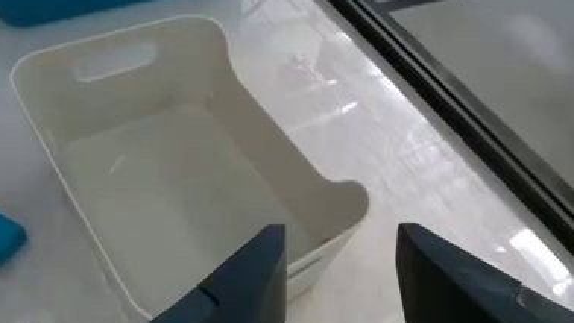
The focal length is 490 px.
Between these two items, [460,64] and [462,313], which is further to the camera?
[460,64]

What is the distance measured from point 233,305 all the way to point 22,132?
0.34 metres

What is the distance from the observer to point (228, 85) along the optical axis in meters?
0.35

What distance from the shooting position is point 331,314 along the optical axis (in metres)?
0.31

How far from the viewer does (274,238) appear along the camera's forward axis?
9.8 cm

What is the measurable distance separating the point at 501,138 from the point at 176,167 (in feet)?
0.90

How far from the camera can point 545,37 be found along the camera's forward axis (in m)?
2.14

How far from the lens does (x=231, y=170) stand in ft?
1.18

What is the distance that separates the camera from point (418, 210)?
37.1 centimetres

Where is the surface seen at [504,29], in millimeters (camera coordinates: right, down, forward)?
(951, -576, 2125)

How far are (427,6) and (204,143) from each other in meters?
1.98

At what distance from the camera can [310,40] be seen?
18.89 inches

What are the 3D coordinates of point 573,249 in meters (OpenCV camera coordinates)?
(0.223, 0.069, 0.375)

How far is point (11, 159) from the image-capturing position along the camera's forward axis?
33.7cm

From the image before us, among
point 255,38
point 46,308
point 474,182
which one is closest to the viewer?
point 46,308

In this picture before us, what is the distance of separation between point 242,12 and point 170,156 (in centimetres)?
19.5

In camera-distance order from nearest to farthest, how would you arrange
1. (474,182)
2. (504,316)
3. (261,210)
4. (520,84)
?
(504,316) < (261,210) < (474,182) < (520,84)

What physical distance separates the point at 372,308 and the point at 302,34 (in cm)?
28.0

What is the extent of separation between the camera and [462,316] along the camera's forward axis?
0.07 m

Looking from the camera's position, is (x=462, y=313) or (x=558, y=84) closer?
(x=462, y=313)

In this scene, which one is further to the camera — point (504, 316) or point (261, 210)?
point (261, 210)

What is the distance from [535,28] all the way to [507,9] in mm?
150

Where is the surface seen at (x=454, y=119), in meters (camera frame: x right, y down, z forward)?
(0.150, -0.038, 0.436)
